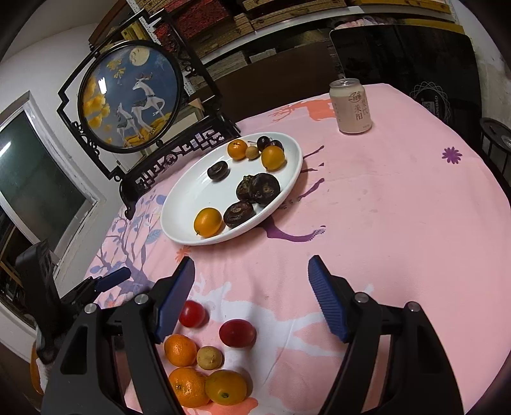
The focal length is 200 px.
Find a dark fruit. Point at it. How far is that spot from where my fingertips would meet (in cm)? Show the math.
Where the fingertips would meet: at (254, 262), depth ≈ 12.9 cm
Dark fruit: at (263, 188), depth ≈ 23.9 cm
Ahead = object depth − fingertip depth = 23.9 − 12.9 = 11.0 cm
Right of the fingertips ≈ 1.2 cm
Down from the fingertips ≈ -6.1 cm
Distance = √(ahead² + right² + down²) = √(11.0² + 1.2² + (-6.1)²) = 12.6 cm
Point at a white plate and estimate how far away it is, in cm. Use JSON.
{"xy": [194, 192], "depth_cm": 36.9}
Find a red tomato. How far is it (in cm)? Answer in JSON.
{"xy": [192, 314], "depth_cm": 17.2}
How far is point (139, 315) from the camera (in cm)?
6.2
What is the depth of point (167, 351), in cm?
14.7
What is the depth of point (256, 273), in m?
0.20
